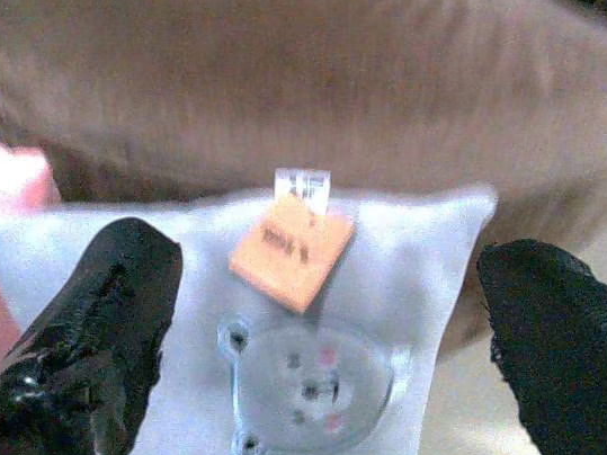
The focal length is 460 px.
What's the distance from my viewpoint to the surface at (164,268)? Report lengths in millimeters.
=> Somewhere near 93 mm.
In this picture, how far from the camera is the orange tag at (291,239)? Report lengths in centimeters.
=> The orange tag at (291,239) sits about 21.2 cm away.
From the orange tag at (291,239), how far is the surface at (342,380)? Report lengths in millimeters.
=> It's about 69 mm.
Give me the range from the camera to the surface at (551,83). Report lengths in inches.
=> That's 11.5 in.
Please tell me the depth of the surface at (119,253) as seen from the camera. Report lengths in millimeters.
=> The camera is 81 mm from the surface at (119,253).
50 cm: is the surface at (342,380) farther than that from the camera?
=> no
